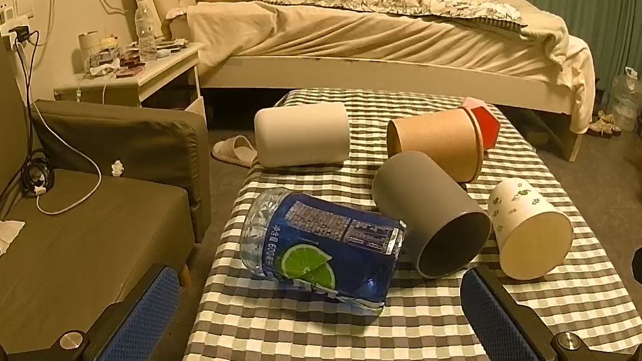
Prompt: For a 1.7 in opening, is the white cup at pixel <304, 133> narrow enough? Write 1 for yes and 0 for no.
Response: 0

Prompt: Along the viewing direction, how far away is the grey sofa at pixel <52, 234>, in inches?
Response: Approximately 22 in

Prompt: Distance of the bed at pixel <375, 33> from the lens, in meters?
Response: Approximately 1.25 m

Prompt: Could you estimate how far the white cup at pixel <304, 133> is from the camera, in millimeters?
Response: Approximately 367 mm

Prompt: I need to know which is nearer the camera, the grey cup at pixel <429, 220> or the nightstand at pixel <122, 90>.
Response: The grey cup

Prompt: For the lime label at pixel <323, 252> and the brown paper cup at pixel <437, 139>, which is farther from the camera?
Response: The brown paper cup

